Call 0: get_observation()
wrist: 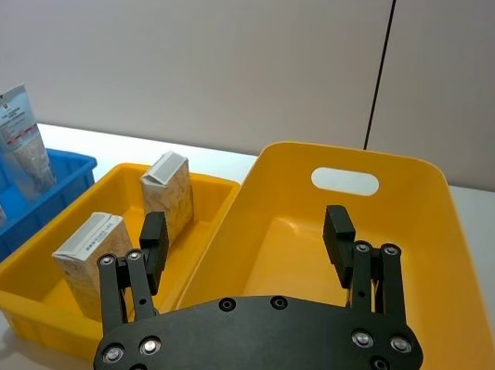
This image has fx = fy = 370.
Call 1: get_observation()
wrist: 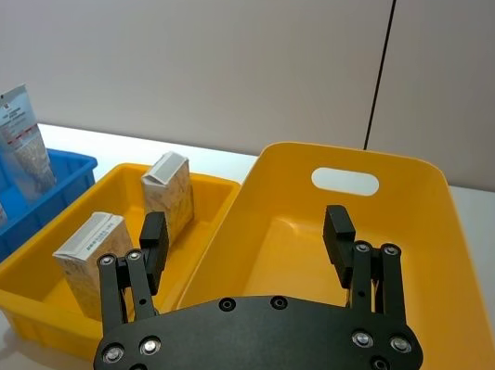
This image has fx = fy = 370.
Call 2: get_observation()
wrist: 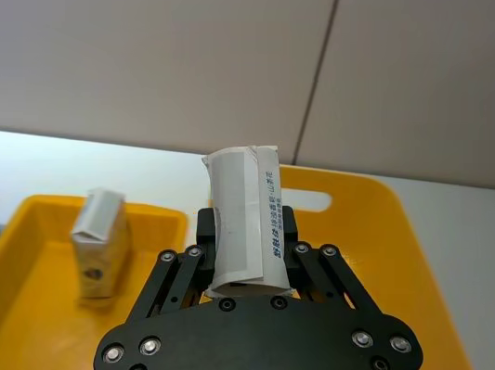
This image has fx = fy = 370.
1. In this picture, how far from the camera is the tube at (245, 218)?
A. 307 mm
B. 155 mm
B
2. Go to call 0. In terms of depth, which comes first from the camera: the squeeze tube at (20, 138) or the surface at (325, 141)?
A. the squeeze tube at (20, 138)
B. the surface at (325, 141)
A
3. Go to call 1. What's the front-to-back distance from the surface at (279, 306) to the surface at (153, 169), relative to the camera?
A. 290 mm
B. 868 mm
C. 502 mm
A
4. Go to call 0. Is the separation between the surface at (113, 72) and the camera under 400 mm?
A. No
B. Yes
A
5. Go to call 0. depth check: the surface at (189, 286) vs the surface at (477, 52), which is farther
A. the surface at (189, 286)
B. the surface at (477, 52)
B
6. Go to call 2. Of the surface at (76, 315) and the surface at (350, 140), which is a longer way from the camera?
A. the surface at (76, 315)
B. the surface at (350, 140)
B
